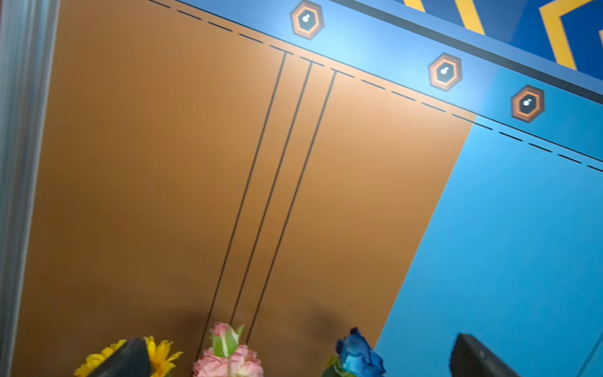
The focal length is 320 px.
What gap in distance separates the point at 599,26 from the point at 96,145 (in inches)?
27.82

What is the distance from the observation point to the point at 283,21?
41.5 cm

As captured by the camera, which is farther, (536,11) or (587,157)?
(587,157)

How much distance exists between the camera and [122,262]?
522mm

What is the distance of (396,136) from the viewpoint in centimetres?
44.3

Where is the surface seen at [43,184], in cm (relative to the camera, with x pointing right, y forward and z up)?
(-40.6, 49.8, 0.7)

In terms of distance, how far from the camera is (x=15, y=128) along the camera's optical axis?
0.45m

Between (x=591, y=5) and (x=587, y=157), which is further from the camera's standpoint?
(x=587, y=157)

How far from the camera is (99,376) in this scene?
77 mm

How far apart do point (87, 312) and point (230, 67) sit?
46.1cm

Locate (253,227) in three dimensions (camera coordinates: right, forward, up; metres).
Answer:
(-0.074, 0.492, -0.055)

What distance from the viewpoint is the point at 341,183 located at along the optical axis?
0.47 m

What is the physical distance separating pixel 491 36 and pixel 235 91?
1.141ft

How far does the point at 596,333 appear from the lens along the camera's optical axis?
0.50 m

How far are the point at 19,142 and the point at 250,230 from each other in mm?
357

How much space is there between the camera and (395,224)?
0.47 meters

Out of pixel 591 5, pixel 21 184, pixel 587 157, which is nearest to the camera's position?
pixel 591 5

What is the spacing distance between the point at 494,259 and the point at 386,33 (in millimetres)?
348

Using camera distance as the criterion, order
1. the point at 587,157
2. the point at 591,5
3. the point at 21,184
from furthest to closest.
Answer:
1. the point at 21,184
2. the point at 587,157
3. the point at 591,5

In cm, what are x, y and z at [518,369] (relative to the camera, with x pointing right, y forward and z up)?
(35.1, 52.2, -27.2)

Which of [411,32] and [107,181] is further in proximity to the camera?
[107,181]

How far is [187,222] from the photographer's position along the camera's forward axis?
1.631ft

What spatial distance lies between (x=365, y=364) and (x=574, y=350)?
14.98 inches
